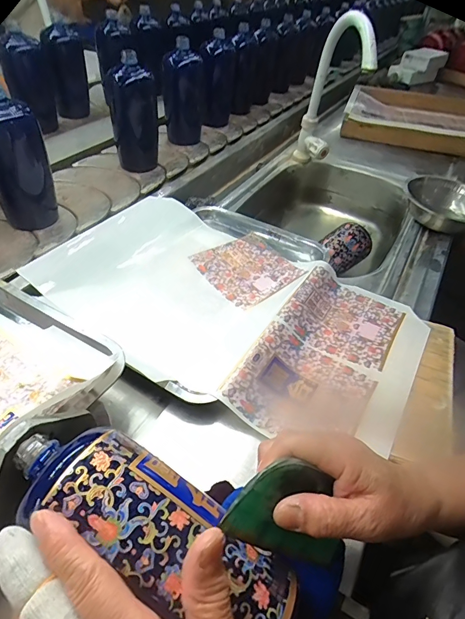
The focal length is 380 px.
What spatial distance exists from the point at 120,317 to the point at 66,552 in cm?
33.5

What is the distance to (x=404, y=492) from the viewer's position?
0.240 metres

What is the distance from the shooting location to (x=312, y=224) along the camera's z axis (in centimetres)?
95.0

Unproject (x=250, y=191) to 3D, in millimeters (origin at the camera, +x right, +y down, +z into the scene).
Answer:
(37, -246, 796)

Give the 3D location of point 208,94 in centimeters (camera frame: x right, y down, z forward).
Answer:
(-5.6, -49.6, 88.6)

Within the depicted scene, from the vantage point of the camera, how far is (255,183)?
816mm

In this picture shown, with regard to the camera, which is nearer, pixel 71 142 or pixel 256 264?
pixel 256 264

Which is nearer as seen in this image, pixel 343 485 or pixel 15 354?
pixel 343 485

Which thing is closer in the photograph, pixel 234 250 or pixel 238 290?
pixel 238 290

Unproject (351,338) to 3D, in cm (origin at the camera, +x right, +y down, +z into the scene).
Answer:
(15.4, 3.8, 49.2)

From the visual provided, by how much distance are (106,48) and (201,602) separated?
3.697 ft

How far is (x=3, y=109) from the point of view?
50.5 cm

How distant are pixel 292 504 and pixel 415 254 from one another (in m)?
0.546

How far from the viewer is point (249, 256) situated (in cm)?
61.3

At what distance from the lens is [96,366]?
0.377m

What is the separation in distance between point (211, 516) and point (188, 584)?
0.178ft

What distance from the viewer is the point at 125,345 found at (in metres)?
0.461

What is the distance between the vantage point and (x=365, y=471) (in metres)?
0.236

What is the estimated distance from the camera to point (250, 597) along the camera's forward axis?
202 millimetres

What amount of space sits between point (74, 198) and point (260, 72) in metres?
0.728

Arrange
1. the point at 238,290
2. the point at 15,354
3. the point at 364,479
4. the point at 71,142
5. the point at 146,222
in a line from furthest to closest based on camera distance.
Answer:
the point at 71,142
the point at 146,222
the point at 238,290
the point at 15,354
the point at 364,479

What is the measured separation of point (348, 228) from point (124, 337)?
0.492m

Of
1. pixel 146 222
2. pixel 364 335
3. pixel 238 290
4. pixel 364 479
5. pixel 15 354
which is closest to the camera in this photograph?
pixel 364 479
